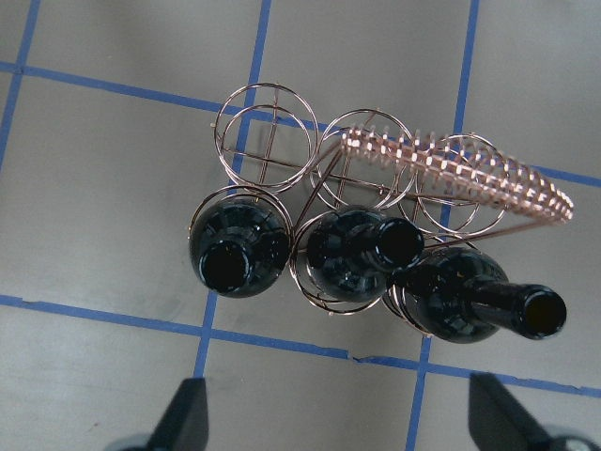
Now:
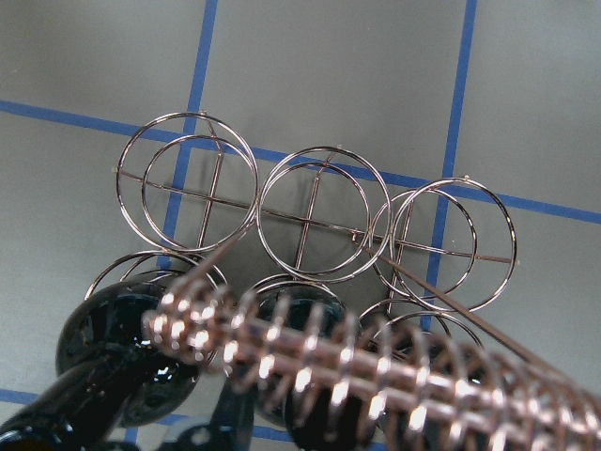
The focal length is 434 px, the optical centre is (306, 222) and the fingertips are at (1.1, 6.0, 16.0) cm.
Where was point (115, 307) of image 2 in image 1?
[225, 214]
